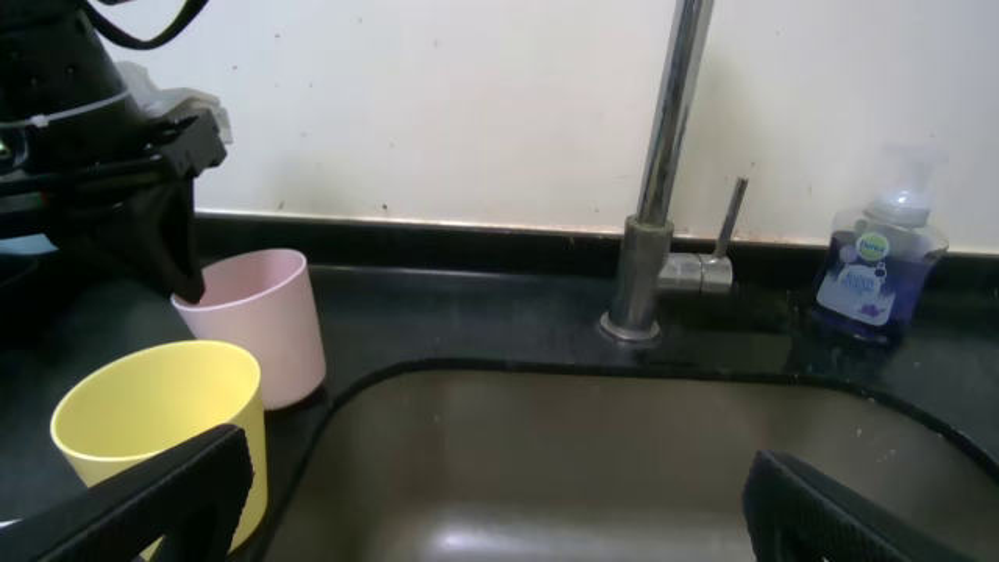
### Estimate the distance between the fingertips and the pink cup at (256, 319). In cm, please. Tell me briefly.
That's about 21.4 cm.

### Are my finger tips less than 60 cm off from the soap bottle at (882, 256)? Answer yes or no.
Yes.

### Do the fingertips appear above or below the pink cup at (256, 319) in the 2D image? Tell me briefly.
The fingertips appear below the pink cup at (256, 319) in the 2D image.

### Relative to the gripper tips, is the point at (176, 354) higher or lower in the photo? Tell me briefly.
In the photo, the point at (176, 354) appears higher than the gripper tips.

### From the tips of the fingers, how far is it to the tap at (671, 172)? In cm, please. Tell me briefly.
Approximately 28.6 cm.

